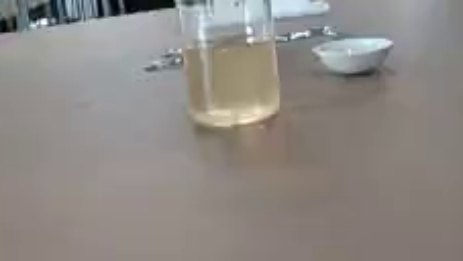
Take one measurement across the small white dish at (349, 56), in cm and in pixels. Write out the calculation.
Real size ≈ 5.9 cm
Edge pixels: (317, 56), (386, 56)
Size in pixels = 386 - 317 = 69 px
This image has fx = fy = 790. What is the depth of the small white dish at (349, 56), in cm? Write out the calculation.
Depth = focal length * real size / size in pixels = 790 * 5.9 / 69 = 67.6 cm
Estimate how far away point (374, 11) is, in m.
1.128
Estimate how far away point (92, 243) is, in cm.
39.1
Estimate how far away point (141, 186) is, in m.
0.473
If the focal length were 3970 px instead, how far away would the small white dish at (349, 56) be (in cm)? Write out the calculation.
Depth = focal length * real size / size in pixels = 3970 * 5.9 / 69 = 339.5 cm
